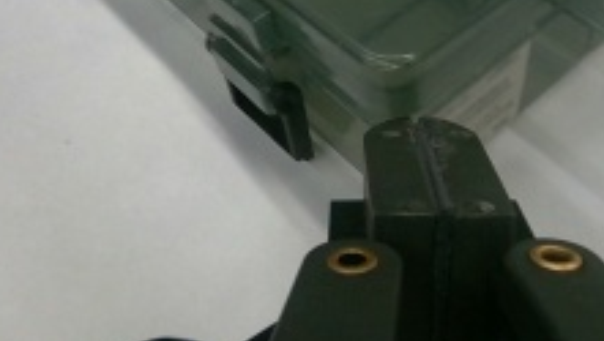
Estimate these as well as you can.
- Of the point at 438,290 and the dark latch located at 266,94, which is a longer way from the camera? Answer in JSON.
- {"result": "dark latch located at 266,94"}
